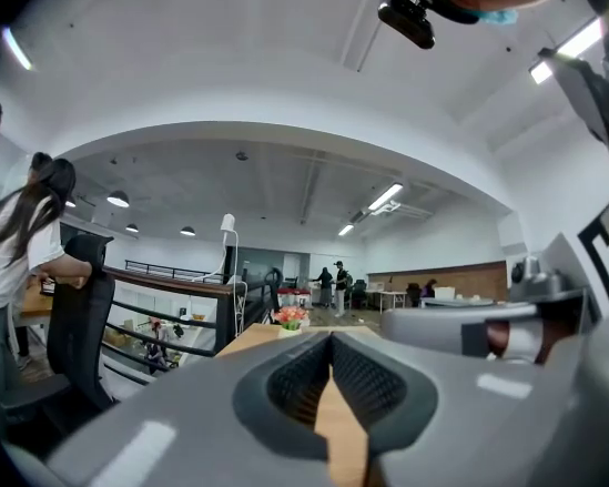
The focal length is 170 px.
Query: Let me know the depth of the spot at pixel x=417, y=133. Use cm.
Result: Its depth is about 126 centimeters.
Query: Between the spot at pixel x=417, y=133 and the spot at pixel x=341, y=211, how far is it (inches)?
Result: They're about 155 inches apart.
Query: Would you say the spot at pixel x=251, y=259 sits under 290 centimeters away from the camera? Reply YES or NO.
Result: NO
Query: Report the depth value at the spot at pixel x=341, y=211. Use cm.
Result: The camera is 520 centimeters from the spot at pixel x=341, y=211.
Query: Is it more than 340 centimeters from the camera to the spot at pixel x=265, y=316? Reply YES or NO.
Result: NO
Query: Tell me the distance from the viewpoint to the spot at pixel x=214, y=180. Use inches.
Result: About 154 inches.
